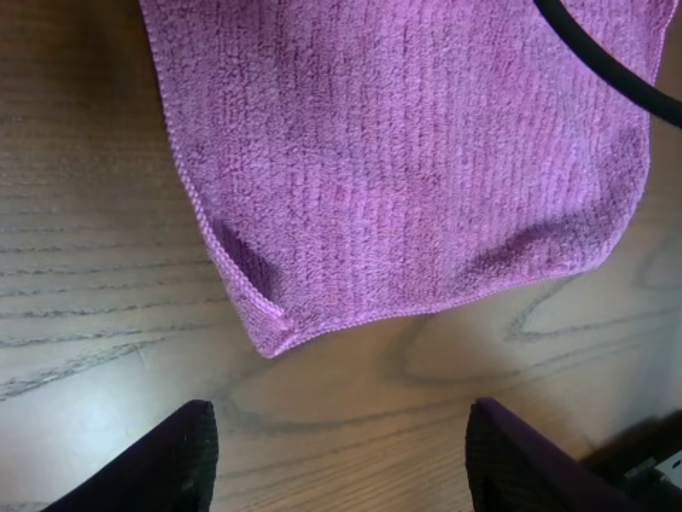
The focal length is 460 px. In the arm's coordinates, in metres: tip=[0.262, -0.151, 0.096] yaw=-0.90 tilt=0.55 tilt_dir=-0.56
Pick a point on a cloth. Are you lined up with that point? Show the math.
Cloth: at (415, 157)
Spot straight below the gripper: (196, 275)
Offset right in the picture ≈ 0.100 m
Offset up in the picture ≈ 0.044 m
Picture right, in the arm's axes = (cos(yaw), sin(yaw)) = (cos(-0.90), sin(-0.90)) = (0.622, -0.783)
Picture up, in the arm's axes = (-sin(yaw), cos(yaw)) = (0.783, 0.622)
Move = offset right · picture right + offset up · picture up = 0.100 · (0.622, -0.783) + 0.044 · (0.783, 0.622) = (0.097, -0.051) m
Goal = tip + move = (0.262, -0.151) + (0.097, -0.051) = (0.359, -0.202) m
Length of the move = √(0.097² + (-0.051)²) = 0.110 m
Lined up (within 0.02 m)? 0.110 ≥ 0.02, so no
